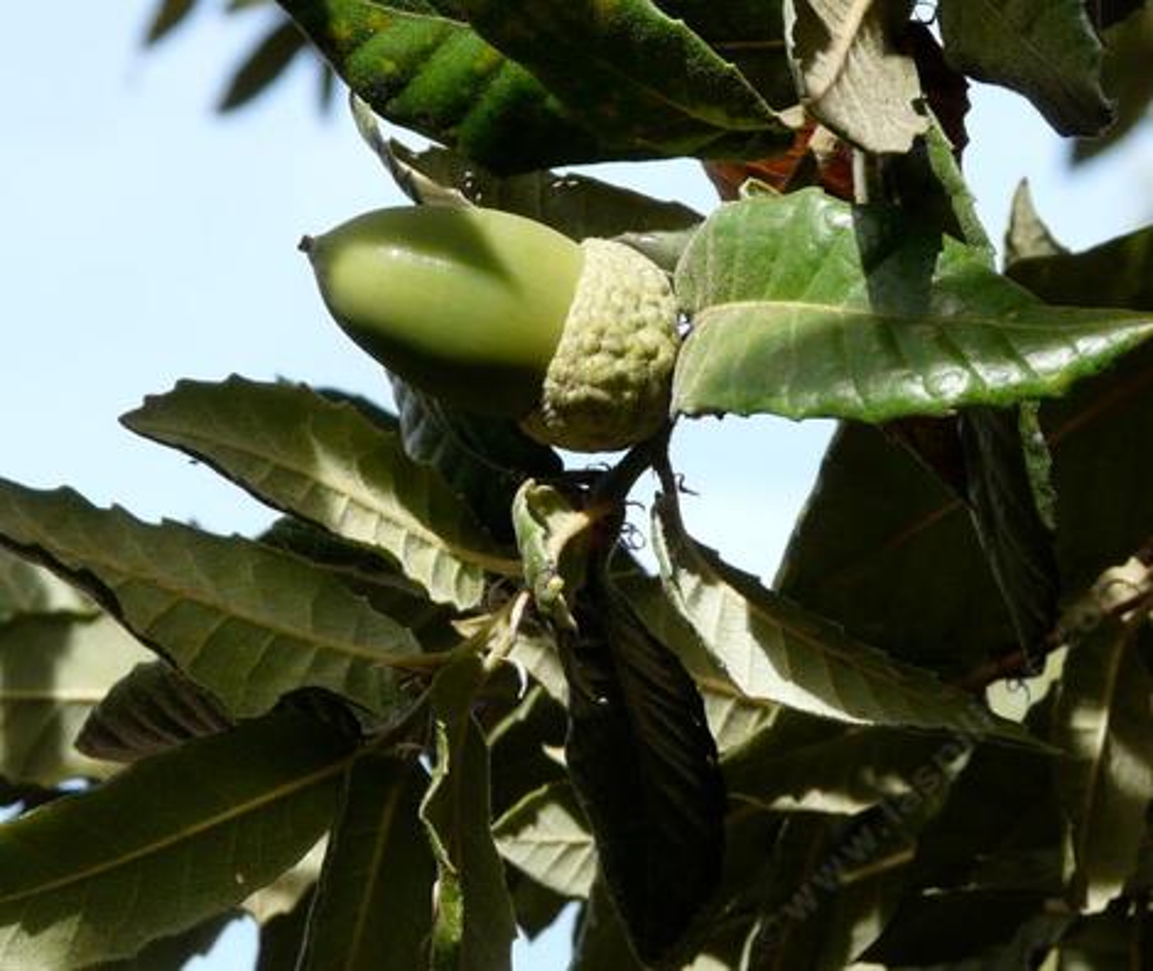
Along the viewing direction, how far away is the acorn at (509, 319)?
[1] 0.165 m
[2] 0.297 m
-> 2
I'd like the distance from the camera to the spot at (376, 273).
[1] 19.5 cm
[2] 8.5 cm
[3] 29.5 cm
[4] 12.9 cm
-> 3
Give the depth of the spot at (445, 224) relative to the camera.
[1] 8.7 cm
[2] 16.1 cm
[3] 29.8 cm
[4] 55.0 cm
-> 3
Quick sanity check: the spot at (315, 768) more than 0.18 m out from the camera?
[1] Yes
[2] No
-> 1
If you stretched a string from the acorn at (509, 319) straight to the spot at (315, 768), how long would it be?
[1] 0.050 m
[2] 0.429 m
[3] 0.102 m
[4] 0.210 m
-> 1
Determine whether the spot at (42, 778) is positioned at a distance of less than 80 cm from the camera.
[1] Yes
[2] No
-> 1
